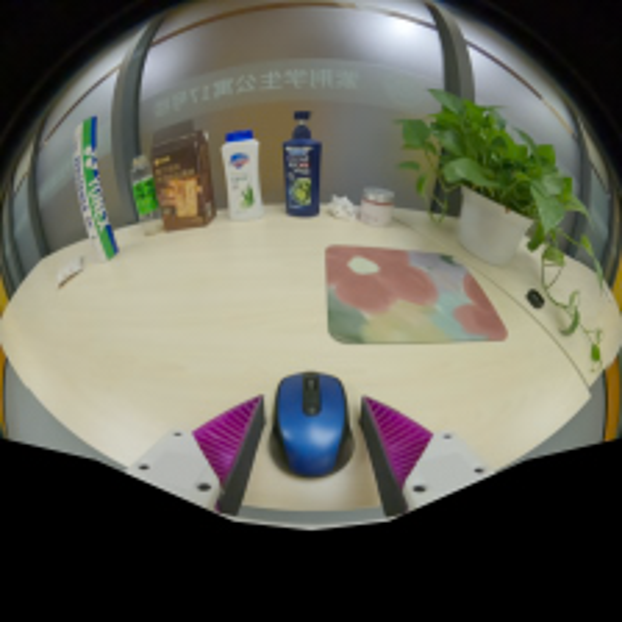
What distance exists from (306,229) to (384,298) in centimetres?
23.4

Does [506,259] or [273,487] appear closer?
[273,487]

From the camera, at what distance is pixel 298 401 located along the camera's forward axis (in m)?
0.168

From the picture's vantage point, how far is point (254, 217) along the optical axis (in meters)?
0.492

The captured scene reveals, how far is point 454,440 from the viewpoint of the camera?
8.9cm

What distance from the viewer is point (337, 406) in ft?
0.544

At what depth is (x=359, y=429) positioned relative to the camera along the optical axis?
0.603 feet

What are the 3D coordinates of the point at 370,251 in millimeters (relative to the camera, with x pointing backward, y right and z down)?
(-391, 99, -99)

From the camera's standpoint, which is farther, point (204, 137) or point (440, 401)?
point (204, 137)

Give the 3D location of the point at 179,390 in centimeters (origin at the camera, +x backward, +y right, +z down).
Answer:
(-20.4, -13.0, 7.9)

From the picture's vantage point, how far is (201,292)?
312 mm

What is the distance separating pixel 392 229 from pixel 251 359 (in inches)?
15.50

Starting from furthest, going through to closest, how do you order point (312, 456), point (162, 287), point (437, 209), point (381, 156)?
point (437, 209) > point (381, 156) > point (162, 287) > point (312, 456)

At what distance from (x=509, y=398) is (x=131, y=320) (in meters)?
0.488

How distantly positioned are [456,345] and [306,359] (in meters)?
0.175

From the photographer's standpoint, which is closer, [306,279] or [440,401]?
[440,401]

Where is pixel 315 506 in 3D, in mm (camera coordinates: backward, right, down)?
(-136, 3, 146)

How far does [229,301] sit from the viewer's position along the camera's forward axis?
300 mm

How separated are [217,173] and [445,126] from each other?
58.6 cm

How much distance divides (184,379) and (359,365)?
6.94 inches

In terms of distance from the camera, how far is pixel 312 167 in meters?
0.422

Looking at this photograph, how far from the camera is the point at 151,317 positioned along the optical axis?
0.906 feet

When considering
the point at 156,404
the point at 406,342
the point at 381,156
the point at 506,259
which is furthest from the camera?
the point at 381,156
